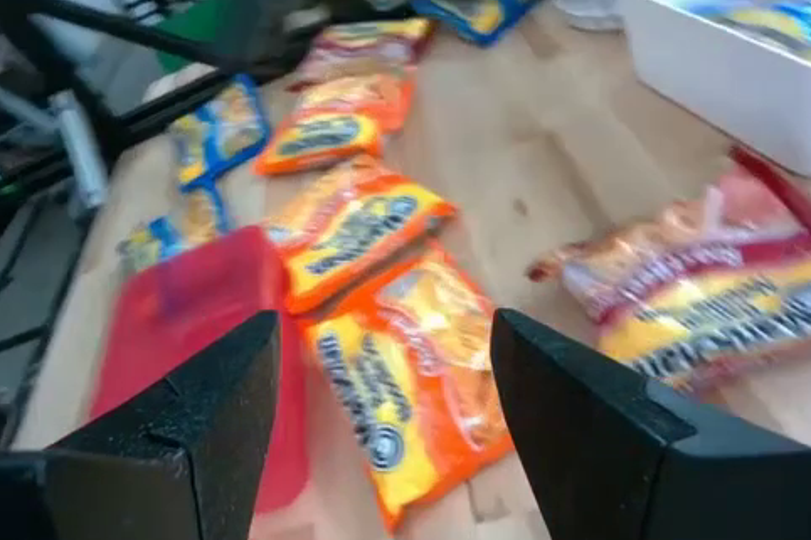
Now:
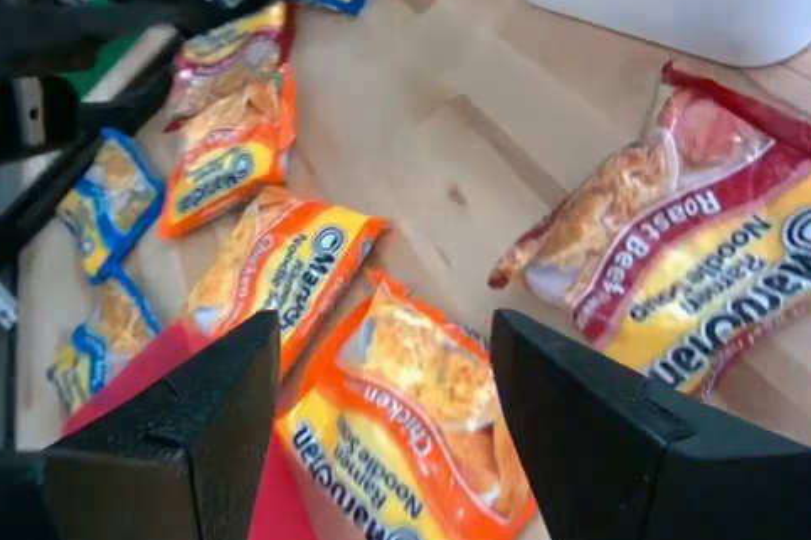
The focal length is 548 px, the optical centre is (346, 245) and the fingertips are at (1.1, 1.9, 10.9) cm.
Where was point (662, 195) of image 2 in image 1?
[696, 237]
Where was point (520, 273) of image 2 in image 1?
[557, 265]
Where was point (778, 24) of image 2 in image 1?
out of view
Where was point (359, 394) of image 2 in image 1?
[388, 321]
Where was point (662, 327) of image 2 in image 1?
[660, 332]
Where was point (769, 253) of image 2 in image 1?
[768, 307]
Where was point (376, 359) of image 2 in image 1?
[413, 298]
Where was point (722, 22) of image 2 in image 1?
[792, 127]
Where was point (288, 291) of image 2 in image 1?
[354, 235]
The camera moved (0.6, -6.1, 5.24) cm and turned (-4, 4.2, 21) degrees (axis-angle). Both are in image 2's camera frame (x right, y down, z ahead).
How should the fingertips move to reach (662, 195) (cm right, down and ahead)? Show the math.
Match in image 1: (696, 237)
Lens distortion: small
Corrected for the turn = (696, 237) rotated by (4, -4.2, -21) degrees = (614, 86)
Shift in y = 86 - 195 = -109 px
Pixels from centre = 86 - 245 = -159 px
Depth = (focal length · move down - pixels from centre · move ahead) / shift = (548 · (-6.1) - (-159) · 5.24) / (-109) = (-3342.8 - (-833.16)) / (-109) = -2509.64 / (-109) = 23.0 cm
Right of the camera = (x - centre x) · depth / focal length = (662 - 346) · 23.0 / 548 = 13.3 cm
Down from the camera = (y - centre y) · depth / focal length = (195 - 245) · 23.0 / 548 = -2.1 cm
Offset = (right, down, depth) - fingertips = (13.3, -2.1, 23.0) - (1.1, 1.9, 10.9) = (12.2, -4.0, 12.1) cm
Between the fingers? no
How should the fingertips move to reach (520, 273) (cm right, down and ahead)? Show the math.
Match in image 1: (557, 265)
Lens distortion: small
Corrected for the turn = (557, 265) rotated by (4, -4.2, -21) degrees = (500, 159)
Shift in y = 159 - 273 = -114 px
Pixels from centre = 159 - 245 = -86 px
Depth = (focal length · move down - pixels from centre · move ahead) / shift = (548 · (-6.1) - (-86) · 5.24) / (-114) = (-3342.8 - (-450.64)) / (-114) = -2892.16 / (-114) = 25.4 cm
Right of the camera = (x - centre x) · depth / focal length = (520 - 346) · 25.4 / 548 = 8.1 cm
Down from the camera = (y - centre y) · depth / focal length = (273 - 245) · 25.4 / 548 = 1.3 cm
Offset = (right, down, depth) - fingertips = (8.1, 1.3, 25.4) - (1.1, 1.9, 10.9) = (7.0, -0.6, 14.5) cm
Between the fingers? no
